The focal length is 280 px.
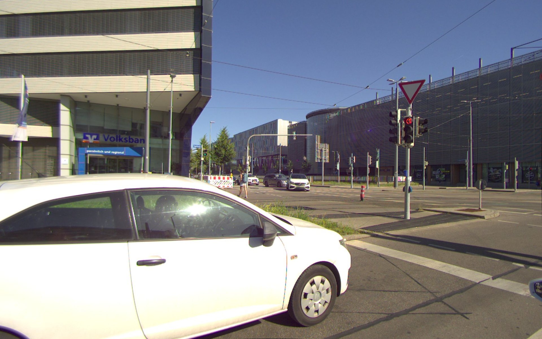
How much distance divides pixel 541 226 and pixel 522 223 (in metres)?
0.53

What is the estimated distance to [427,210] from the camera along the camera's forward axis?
10334 millimetres

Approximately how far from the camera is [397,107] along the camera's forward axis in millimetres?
9106

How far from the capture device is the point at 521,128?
50.8 m

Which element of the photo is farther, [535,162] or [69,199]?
[535,162]

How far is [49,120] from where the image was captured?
28184 mm

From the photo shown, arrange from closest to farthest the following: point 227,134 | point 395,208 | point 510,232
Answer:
point 510,232, point 395,208, point 227,134

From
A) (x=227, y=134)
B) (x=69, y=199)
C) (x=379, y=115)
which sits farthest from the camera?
(x=379, y=115)

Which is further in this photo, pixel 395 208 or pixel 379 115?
pixel 379 115

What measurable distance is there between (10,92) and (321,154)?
3260 cm

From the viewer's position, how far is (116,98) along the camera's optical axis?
2837 cm

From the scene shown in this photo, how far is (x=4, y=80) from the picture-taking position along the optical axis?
26.4 meters

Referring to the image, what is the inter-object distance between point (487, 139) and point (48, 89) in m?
70.3

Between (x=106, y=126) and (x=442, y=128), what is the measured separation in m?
66.4

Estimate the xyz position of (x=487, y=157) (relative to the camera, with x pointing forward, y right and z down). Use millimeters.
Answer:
(55701, 43022, -2769)

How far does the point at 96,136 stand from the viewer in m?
29.6

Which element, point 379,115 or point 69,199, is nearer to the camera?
point 69,199

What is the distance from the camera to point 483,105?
5735cm

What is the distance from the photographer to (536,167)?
49.4m

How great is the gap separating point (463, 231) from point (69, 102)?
109 ft

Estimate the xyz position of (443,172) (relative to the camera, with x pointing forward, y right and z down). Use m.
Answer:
(63.77, 39.00, 0.25)

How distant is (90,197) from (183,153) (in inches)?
1223

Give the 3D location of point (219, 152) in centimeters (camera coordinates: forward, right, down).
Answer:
(3582, -692, -235)
